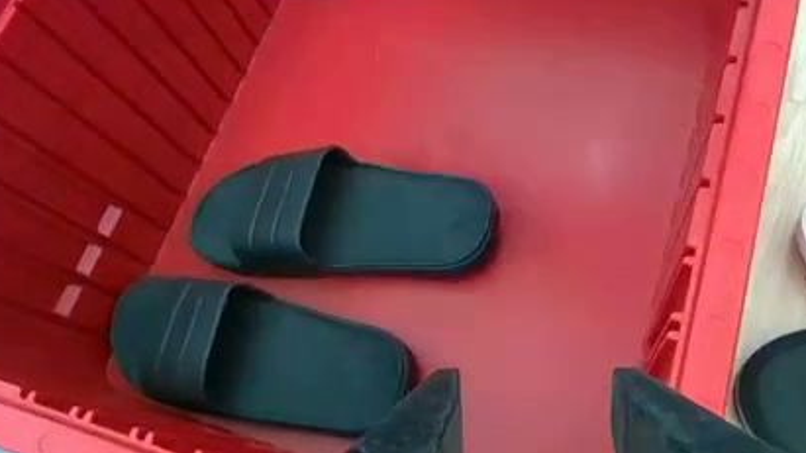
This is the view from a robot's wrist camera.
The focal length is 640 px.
From the wrist camera view, is the matte black slide at (314, 212) on the gripper's left side?
a: Yes b: No

a

how much further does the gripper need to advance to be level with the matte black slide at (314, 212)
a: 1203 millimetres b: 2232 millimetres c: 349 millimetres d: 648 millimetres

c

Tell me whether the strap at (175, 373) sits left of the fingers.
a: No b: Yes

b

tcp to the strap at (175, 373) along the approach axis, how far
a: 508 millimetres b: 150 millimetres c: 276 millimetres d: 81 millimetres

c

